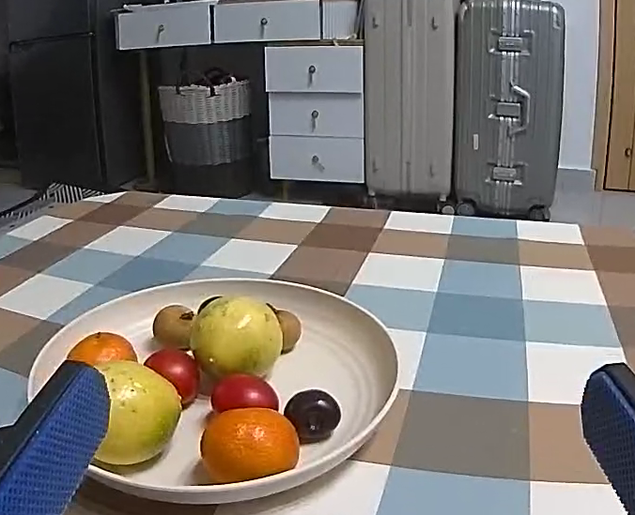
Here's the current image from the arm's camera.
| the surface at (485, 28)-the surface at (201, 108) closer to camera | The surface at (485, 28). |
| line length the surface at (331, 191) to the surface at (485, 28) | 2.6 ft. |
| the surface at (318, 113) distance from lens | 6.3 ft. |
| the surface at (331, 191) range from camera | 6.8 ft. |
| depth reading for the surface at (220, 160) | 6.8 ft. |
